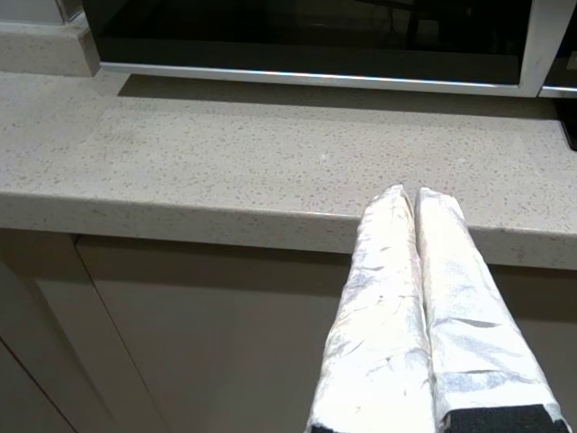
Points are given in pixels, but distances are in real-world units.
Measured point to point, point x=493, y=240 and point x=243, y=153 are 212 millimetres apart.
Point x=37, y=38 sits 528 millimetres from the camera.
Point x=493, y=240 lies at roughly 361 millimetres from the camera.
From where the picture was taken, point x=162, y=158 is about 445 millimetres away.
